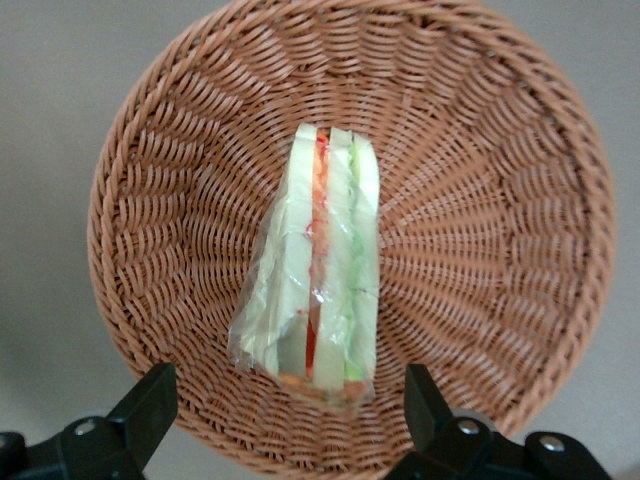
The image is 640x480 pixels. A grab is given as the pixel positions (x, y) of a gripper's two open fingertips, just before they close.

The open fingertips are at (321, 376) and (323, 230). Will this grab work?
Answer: No

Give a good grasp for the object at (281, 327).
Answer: [[246, 297], [397, 315]]

